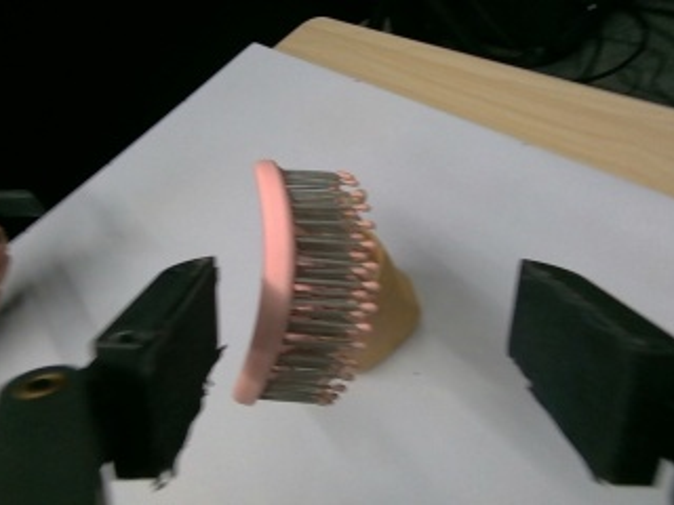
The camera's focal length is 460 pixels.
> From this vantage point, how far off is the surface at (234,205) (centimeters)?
Around 43.5 cm.
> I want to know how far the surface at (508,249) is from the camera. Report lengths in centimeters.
Maybe 32.0 cm.
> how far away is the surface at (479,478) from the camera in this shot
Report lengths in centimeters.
Roughly 24.9 cm.
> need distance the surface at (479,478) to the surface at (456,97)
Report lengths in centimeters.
Around 34.5 cm.
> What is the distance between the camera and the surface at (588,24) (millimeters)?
About 1326 mm from the camera.
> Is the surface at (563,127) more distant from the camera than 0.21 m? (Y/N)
Y.
